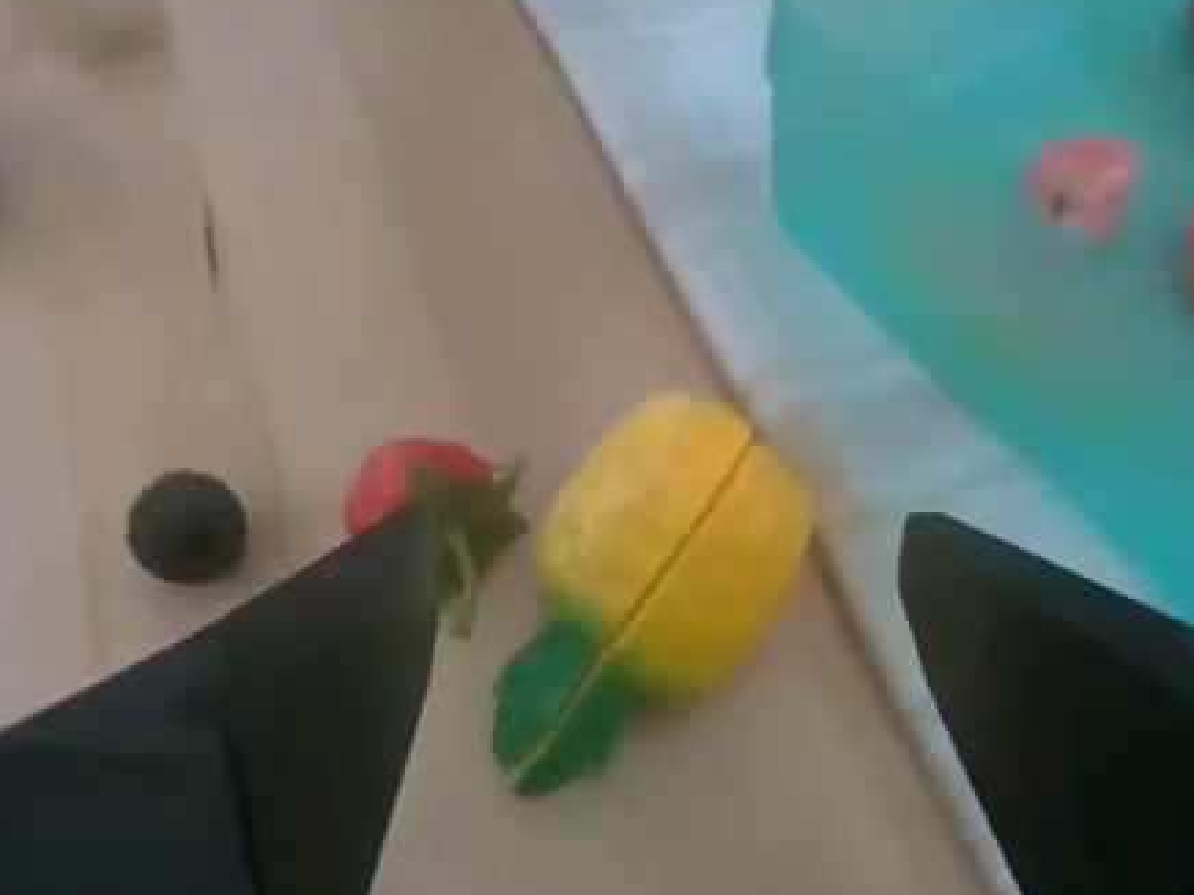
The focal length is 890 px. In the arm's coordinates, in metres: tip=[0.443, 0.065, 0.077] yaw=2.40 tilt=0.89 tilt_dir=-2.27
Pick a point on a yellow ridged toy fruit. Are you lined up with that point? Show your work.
Yellow ridged toy fruit: pixel (677, 518)
Spot straight below the gripper: (675, 675)
Offset right in the picture ≈ 0.001 m
Offset up in the picture ≈ 0.023 m
Picture right, in the arm's axes = (cos(yaw), sin(yaw)) = (cos(2.40), sin(2.40)) = (-0.737, 0.675)
Picture up, in the arm's axes = (-sin(yaw), cos(yaw)) = (-0.675, -0.737)
Move = offset right × picture right + offset up × picture up = 0.001 × (-0.737, 0.675) + 0.023 × (-0.675, -0.737) = (-0.016, -0.016) m
New position = tip + move = (0.443, 0.065) + (-0.016, -0.016) = (0.427, 0.049) m
Distance to move = √((-0.016)² + (-0.016)²) = 0.023 m
Lined up (within 0.02 m)? 0.023 ≥ 0.02, so no
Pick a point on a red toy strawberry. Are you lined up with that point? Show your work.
Red toy strawberry: pixel (428, 472)
Spot straight below the gripper: (675, 675)
Offset right in the picture ≈ -0.049 m
Offset up in the picture ≈ 0.040 m
Picture right, in the arm's axes = (cos(yaw), sin(yaw)) = (cos(2.40), sin(2.40)) = (-0.737, 0.675)
Picture up, in the arm's axes = (-sin(yaw), cos(yaw)) = (-0.675, -0.737)
Move = offset right × picture right + offset up × picture up = -0.049 × (-0.737, 0.675) + 0.040 × (-0.675, -0.737) = (0.009, -0.063) m
New position = tip + move = (0.443, 0.065) + (0.009, -0.063) = (0.452, 0.002) m
Distance to move = √(0.009² + (-0.063)²) = 0.064 m
Lined up (within 0.02 m)? 0.064 ≥ 0.02, so no
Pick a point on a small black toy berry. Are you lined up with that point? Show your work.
Small black toy berry: pixel (184, 518)
Spot straight below the gripper: (675, 675)
Offset right in the picture ≈ -0.101 m
Offset up in the picture ≈ 0.032 m
Picture right, in the arm's axes = (cos(yaw), sin(yaw)) = (cos(2.40), sin(2.40)) = (-0.737, 0.675)
Picture up, in the arm's axes = (-sin(yaw), cos(yaw)) = (-0.675, -0.737)
Move = offset right × picture right + offset up × picture up = -0.101 × (-0.737, 0.675) + 0.032 × (-0.675, -0.737) = (0.053, -0.092) m
New position = tip + move = (0.443, 0.065) + (0.053, -0.092) = (0.496, -0.027) m
Distance to move = √(0.053² + (-0.092)²) = 0.106 m
Lined up (within 0.02 m)? 0.106 ≥ 0.02, so no
